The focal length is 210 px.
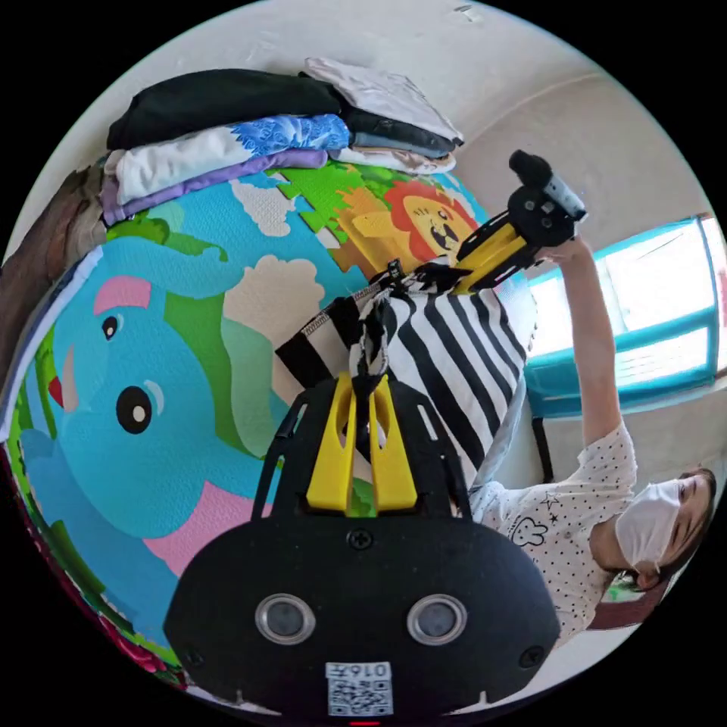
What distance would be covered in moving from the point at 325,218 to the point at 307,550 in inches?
16.64

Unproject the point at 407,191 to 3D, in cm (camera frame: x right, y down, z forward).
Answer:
(11.2, -48.8, 45.3)

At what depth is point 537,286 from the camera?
145.4 cm

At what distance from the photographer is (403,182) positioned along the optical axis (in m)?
0.462

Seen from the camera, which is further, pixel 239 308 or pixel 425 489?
pixel 239 308

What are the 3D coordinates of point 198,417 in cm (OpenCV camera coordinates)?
(-18.4, 5.1, 18.8)

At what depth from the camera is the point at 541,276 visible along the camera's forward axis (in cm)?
137.5

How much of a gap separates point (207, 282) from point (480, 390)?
1.498 feet

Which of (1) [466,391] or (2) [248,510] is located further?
(1) [466,391]

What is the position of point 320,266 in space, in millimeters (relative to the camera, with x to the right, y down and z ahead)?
(-68, -158, 297)

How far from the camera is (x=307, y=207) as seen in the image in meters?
0.305

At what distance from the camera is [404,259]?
378 millimetres

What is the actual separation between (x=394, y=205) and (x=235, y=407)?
0.521m

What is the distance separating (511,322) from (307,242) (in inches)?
22.75

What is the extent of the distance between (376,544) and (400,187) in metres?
0.683

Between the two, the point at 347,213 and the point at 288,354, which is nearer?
the point at 288,354

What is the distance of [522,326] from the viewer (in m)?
0.581

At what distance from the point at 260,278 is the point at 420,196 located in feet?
1.738

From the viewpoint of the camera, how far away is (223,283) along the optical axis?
22.6 cm

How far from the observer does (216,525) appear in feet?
0.550

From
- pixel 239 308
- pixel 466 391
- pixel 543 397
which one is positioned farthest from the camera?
pixel 543 397

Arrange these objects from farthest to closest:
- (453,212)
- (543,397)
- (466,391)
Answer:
(543,397) → (453,212) → (466,391)

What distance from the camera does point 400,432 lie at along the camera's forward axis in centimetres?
8.4
